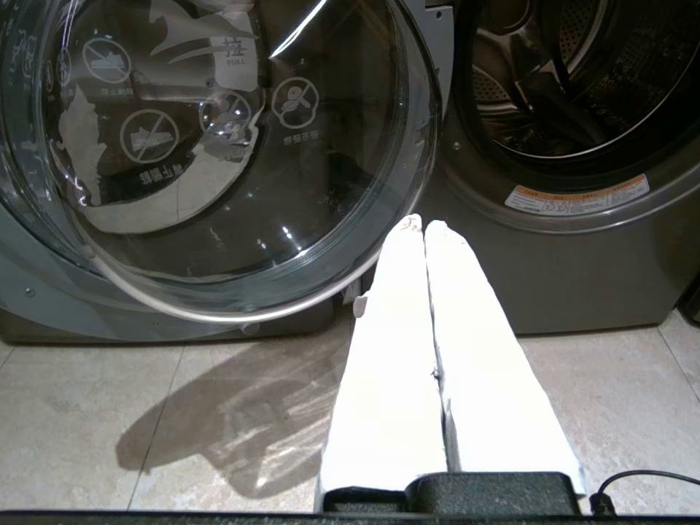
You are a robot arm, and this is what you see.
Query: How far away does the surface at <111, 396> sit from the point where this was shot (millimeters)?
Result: approx. 879 mm
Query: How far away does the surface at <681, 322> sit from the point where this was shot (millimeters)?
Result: approx. 971 mm
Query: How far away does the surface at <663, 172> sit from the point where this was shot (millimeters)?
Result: approx. 727 mm
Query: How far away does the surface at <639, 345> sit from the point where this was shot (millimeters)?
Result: approx. 926 mm
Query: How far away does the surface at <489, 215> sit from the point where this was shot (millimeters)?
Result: approx. 735 mm
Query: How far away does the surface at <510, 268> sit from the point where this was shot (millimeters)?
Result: approx. 806 mm
